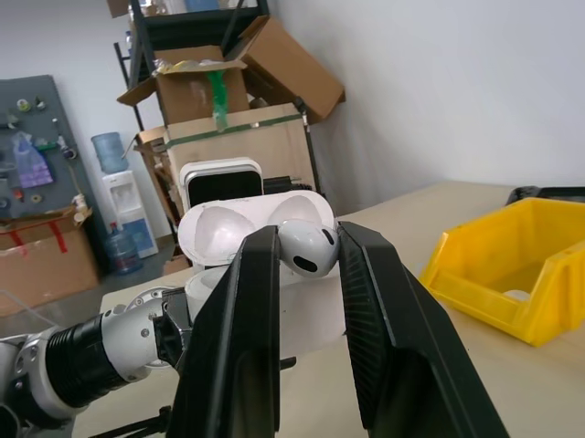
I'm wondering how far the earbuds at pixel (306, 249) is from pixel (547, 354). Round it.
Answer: 30 cm
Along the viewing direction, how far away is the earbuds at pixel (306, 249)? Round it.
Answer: 9 cm
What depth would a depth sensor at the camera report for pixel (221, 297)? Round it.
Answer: 7 cm
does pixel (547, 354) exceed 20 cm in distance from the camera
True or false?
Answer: true
